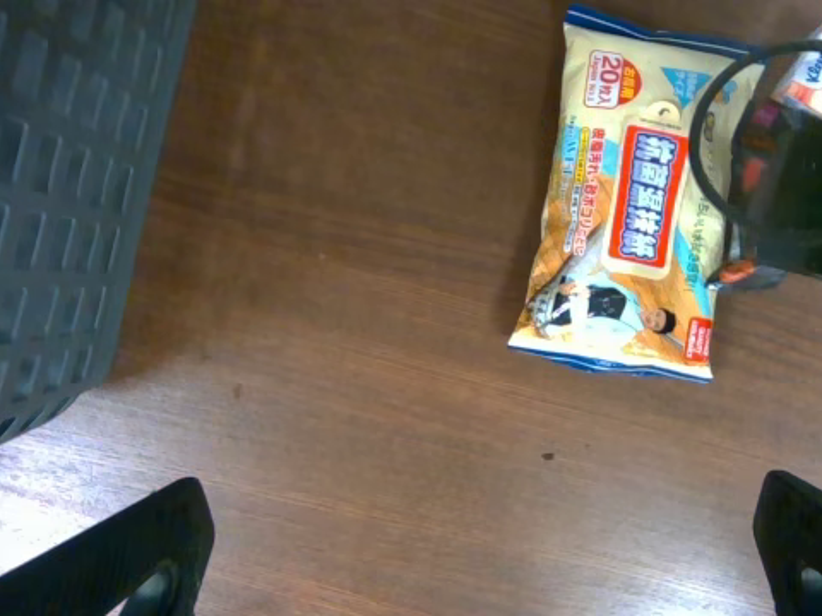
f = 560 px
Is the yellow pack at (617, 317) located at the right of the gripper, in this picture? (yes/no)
yes
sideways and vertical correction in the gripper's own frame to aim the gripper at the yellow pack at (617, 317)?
8.2 centimetres right; 8.7 centimetres down
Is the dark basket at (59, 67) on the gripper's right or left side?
left
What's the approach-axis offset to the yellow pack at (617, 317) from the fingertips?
24.2 centimetres
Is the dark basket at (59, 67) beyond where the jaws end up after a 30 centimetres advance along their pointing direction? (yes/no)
no
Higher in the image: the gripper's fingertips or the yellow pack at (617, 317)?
the yellow pack at (617, 317)
